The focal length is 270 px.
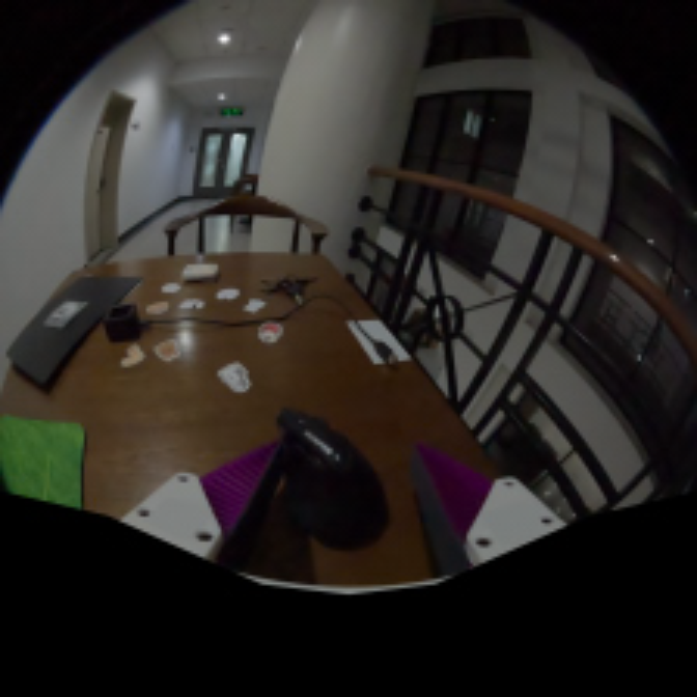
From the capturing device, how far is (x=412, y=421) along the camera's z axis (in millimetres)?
279

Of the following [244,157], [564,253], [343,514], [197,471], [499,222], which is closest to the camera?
[343,514]

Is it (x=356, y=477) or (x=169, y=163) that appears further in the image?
(x=169, y=163)

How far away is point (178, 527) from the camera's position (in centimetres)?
6.2

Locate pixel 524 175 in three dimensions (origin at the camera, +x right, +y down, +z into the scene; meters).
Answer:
(2.252, -2.205, 2.378)

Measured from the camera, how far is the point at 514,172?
267.5cm

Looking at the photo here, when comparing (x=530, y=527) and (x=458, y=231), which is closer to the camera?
(x=530, y=527)

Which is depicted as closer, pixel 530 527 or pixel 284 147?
pixel 530 527

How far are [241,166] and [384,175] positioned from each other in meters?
5.973

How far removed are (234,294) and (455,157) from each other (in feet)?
16.401

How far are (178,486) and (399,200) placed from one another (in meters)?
5.573

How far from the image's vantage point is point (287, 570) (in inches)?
5.28

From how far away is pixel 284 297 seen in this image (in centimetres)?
43.9

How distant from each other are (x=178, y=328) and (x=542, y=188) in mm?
3694

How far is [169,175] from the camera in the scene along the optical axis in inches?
148.75

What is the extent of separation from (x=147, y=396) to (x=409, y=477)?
0.267 meters

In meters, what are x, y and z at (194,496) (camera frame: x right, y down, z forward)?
(-0.062, 0.059, 0.083)

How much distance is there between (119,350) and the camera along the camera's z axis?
251mm

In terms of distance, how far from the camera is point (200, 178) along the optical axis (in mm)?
4893

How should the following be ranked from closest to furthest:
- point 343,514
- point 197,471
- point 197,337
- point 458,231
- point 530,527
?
point 530,527 → point 343,514 → point 197,471 → point 197,337 → point 458,231

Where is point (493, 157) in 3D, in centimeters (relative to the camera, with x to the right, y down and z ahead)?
(221.4, -292.1, 292.6)

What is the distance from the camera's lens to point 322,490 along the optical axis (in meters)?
0.151

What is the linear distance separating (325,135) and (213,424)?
1.412m
